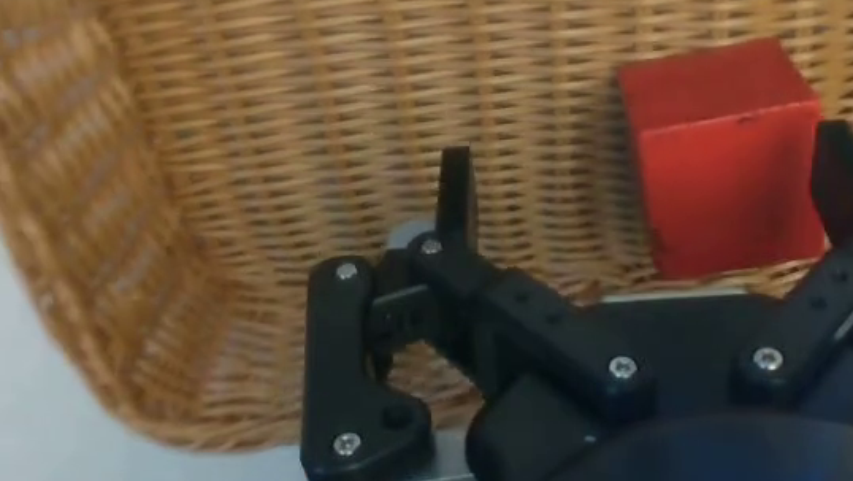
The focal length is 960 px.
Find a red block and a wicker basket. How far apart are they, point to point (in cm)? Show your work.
Red block: at (723, 118), depth ≈ 25.7 cm
Wicker basket: at (241, 69), depth ≈ 30.3 cm
Gap across the image ≈ 14.3 cm
Depth gap = 30.3 − 25.7 = 4.6 cm
Distance = √(gap across the image² + depth gap²) = √(14.3² + 4.6²) = 15.0 cm
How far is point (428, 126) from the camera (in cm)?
31.2
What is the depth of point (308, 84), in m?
0.31
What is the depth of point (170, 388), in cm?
33.2
